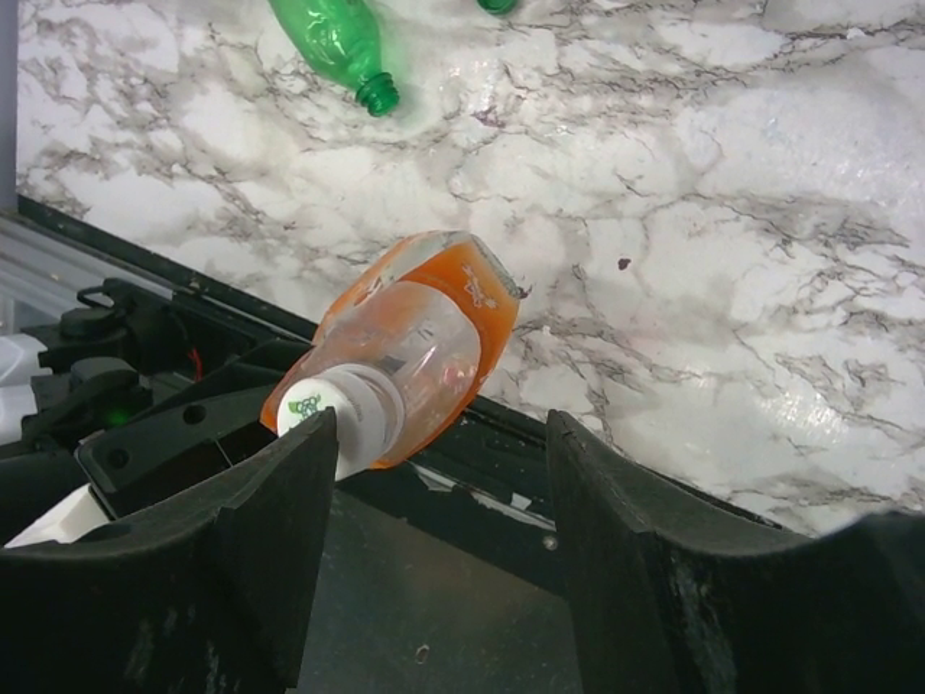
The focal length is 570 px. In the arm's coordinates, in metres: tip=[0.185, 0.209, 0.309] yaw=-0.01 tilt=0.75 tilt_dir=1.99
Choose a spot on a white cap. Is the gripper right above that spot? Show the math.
White cap: at (364, 398)
Going straight down, the gripper lands at: (606, 302)
Error right in the image ~ -0.023 m
Error up in the image ~ 0.006 m (measured in the arm's xy plane; from this camera angle, the point appears below the landing spot)
Image right, in the arm's axes = (cos(yaw), sin(yaw)) = (cos(-0.01), sin(-0.01)) = (1.000, -0.010)
Image up, in the arm's axes = (-sin(yaw), cos(yaw)) = (0.010, 1.000)
Move = error right * image right + error up * image up = -0.023 * (1.000, -0.010) + 0.006 * (0.010, 1.000) = (-0.023, 0.006) m
Target = tip + move = (0.185, 0.209) + (-0.023, 0.006) = (0.162, 0.215) m
Length of the move = sqrt((-0.023)**2 + 0.006**2) = 0.024 m
Lined up (within 0.02 m)? 0.024 >= 0.02, so no
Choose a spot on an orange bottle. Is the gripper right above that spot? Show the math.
Orange bottle: at (412, 339)
Going straight down, the gripper lands at: (606, 302)
Error right in the image ~ -0.026 m
Error up in the image ~ 0.016 m (measured in the arm's xy plane; from this camera angle, the point appears below the landing spot)
Image right, in the arm's axes = (cos(yaw), sin(yaw)) = (cos(-0.01), sin(-0.01)) = (1.000, -0.010)
Image up, in the arm's axes = (-sin(yaw), cos(yaw)) = (0.010, 1.000)
Move = error right * image right + error up * image up = -0.026 * (1.000, -0.010) + 0.016 * (0.010, 1.000) = (-0.026, 0.016) m
Target = tip + move = (0.185, 0.209) + (-0.026, 0.016) = (0.159, 0.225) m
Length of the move = sqrt((-0.026)**2 + 0.016**2) = 0.031 m
Lined up (within 0.02 m)? 0.031 >= 0.02, so no
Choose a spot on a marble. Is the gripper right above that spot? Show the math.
Marble: at (695, 174)
Going straight down, the gripper lands at: (606, 302)
Error right in the image ~ 0.058 m
Error up in the image ~ 0.089 m
Image right, in the arm's axes = (cos(yaw), sin(yaw)) = (cos(-0.01), sin(-0.01)) = (1.000, -0.010)
Image up, in the arm's axes = (-sin(yaw), cos(yaw)) = (0.010, 1.000)
Move = error right * image right + error up * image up = 0.058 * (1.000, -0.010) + 0.089 * (0.010, 1.000) = (0.059, 0.088) m
Target = tip + move = (0.185, 0.209) + (0.059, 0.088) = (0.244, 0.297) m
Length of the move = sqrt(0.059**2 + 0.088**2) = 0.106 m
Lined up (within 0.02 m)? 0.106 >= 0.02, so no
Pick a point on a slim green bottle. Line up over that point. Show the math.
Slim green bottle: at (336, 32)
Going straight down, the gripper lands at: (606, 302)
Error right in the image ~ -0.184 m
Error up in the image ~ 0.192 m
Image right, in the arm's axes = (cos(yaw), sin(yaw)) = (cos(-0.01), sin(-0.01)) = (1.000, -0.010)
Image up, in the arm's axes = (-sin(yaw), cos(yaw)) = (0.010, 1.000)
Move = error right * image right + error up * image up = -0.184 * (1.000, -0.010) + 0.192 * (0.010, 1.000) = (-0.182, 0.194) m
Target = tip + move = (0.185, 0.209) + (-0.182, 0.194) = (0.003, 0.403) m
Length of the move = sqrt((-0.182)**2 + 0.194**2) = 0.266 m
Lined up before moving (within 0.02 m)? 0.266 >= 0.02, so no
